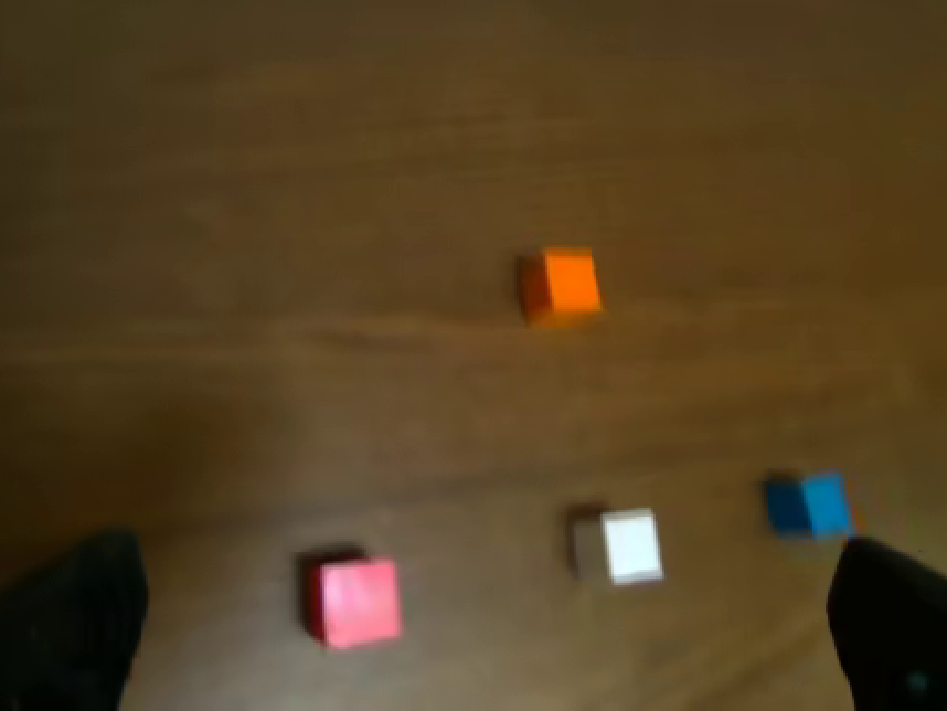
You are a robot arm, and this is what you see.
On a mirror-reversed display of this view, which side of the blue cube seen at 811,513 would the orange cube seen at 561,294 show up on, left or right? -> right
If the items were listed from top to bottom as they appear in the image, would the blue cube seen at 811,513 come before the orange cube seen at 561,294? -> no
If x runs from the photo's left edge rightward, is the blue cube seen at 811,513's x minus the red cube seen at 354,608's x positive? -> yes
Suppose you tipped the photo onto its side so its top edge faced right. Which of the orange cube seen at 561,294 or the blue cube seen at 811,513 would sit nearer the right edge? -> the orange cube
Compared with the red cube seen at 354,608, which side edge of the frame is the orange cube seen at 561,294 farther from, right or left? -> left
